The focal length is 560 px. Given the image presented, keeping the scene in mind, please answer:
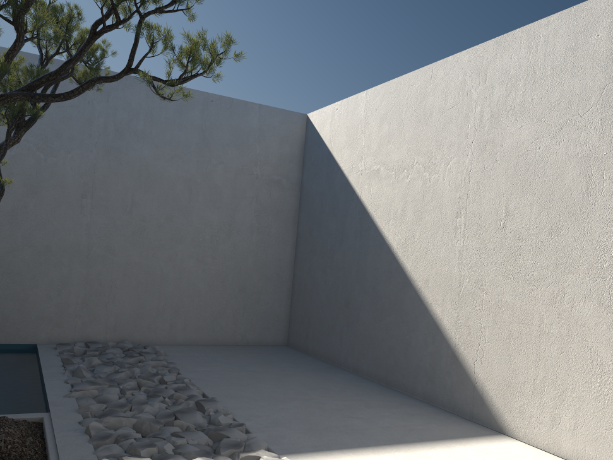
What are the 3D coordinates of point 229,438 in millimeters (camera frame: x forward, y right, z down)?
(3025, -427, 1154)

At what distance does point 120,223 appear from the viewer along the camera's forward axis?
571 centimetres

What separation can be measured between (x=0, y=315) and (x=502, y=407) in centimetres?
447

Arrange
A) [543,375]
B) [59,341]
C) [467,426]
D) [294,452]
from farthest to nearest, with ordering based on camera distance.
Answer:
[59,341]
[467,426]
[543,375]
[294,452]

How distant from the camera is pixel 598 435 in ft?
10.1

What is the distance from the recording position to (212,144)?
6.17 m

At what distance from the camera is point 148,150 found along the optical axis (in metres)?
5.85

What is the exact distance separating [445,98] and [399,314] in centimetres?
181

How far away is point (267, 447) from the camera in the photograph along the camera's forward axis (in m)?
2.99

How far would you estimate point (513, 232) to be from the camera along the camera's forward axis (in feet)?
12.4

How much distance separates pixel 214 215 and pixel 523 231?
3477 mm

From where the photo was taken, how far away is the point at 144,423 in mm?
3124

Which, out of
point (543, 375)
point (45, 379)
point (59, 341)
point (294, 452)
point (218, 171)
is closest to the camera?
point (294, 452)

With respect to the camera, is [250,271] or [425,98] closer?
[425,98]

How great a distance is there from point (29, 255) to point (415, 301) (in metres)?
3.64

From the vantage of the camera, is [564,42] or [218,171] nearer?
[564,42]

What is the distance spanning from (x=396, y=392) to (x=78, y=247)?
3361 mm

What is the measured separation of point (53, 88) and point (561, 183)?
3.08 m

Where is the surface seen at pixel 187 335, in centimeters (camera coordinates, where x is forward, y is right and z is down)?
(602, -129, 115)

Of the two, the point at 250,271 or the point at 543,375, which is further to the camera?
the point at 250,271

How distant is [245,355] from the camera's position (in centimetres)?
568

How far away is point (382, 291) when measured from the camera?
500 centimetres

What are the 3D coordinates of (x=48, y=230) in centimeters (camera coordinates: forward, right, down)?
(539, -250, 1)
